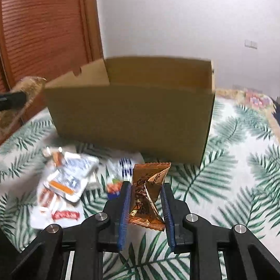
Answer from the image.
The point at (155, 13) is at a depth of 153.0cm.
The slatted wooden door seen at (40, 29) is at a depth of 65.4cm.
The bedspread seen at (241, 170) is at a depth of 22.3cm.
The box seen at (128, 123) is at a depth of 23.7cm.
